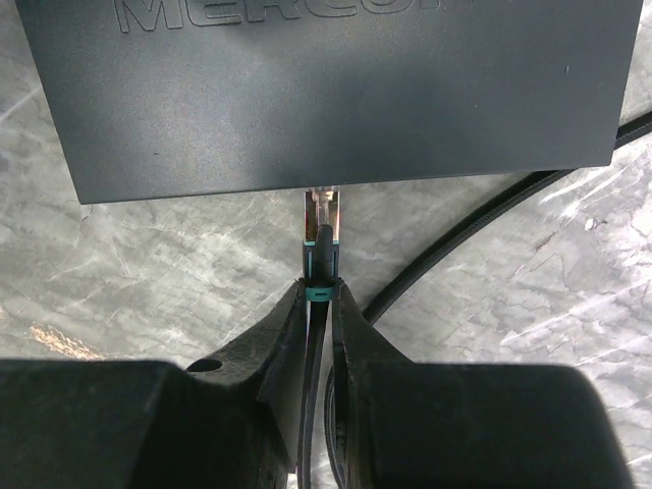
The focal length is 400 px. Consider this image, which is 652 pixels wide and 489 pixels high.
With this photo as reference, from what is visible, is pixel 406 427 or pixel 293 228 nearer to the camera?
pixel 406 427

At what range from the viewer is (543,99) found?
0.356 ft

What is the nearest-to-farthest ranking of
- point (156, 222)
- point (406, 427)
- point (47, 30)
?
point (406, 427)
point (47, 30)
point (156, 222)

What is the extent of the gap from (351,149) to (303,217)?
1.72 inches

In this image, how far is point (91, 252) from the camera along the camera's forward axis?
153 mm

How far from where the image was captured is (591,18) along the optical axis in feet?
0.331

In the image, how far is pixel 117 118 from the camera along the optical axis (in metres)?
0.107

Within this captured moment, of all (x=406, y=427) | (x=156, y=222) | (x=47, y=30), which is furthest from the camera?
(x=156, y=222)

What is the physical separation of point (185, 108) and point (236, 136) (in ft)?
0.049

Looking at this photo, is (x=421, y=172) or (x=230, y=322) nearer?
(x=421, y=172)

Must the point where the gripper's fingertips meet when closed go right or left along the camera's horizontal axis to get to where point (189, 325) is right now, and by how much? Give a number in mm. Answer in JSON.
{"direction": "left", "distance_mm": 54}

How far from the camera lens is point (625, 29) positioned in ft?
0.334

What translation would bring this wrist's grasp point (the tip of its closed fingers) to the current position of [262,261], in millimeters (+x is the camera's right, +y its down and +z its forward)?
(-22, -11, 6)

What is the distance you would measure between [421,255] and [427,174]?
4.7cm

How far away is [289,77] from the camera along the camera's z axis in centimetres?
10.4

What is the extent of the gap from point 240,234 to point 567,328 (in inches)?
5.58

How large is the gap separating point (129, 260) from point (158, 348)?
42mm

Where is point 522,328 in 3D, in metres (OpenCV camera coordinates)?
(0.080, 0.037, 0.169)

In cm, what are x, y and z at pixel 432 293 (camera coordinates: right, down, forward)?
(4.0, 2.1, 16.2)

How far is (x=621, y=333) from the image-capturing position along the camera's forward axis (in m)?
0.171

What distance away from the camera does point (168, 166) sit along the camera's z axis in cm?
11.2

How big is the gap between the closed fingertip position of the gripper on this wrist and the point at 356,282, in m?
0.018

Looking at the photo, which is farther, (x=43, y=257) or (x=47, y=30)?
(x=43, y=257)

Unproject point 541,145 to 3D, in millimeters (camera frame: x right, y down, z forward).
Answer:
(59, -28, 114)

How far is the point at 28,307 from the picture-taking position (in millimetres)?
162

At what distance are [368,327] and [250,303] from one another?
77mm

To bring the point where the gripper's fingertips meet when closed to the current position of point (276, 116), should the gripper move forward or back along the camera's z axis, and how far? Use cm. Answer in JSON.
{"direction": "back", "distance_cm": 4.2}
